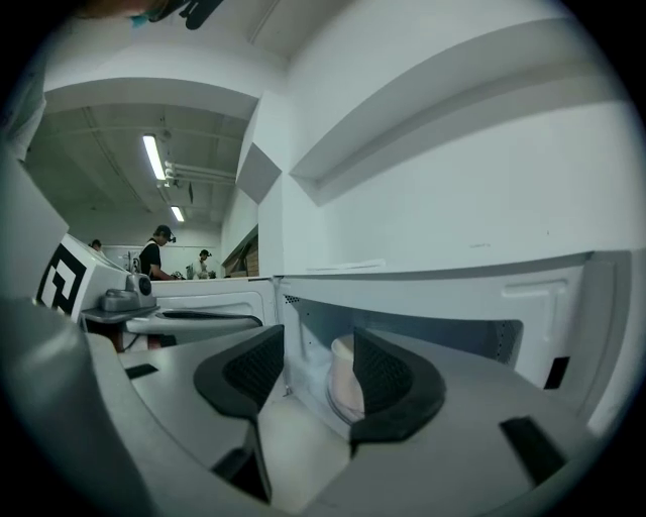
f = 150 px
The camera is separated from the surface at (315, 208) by 72.4cm.
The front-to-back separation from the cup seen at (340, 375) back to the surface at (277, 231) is 48.1cm.
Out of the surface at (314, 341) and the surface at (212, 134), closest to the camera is the surface at (314, 341).
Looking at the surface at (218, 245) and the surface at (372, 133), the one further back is the surface at (218, 245).
